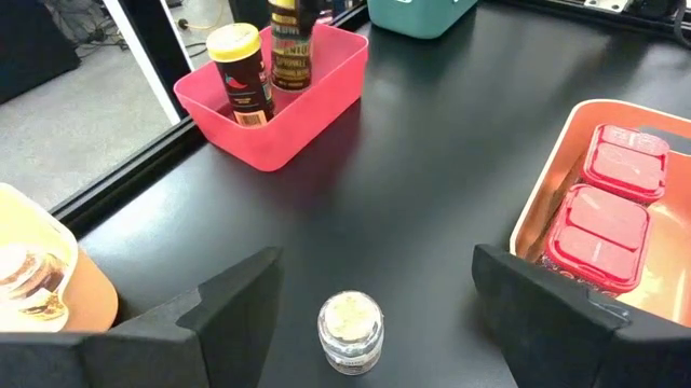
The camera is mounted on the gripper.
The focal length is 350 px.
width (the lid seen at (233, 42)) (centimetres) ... 4.8
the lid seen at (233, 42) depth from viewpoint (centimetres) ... 30.9
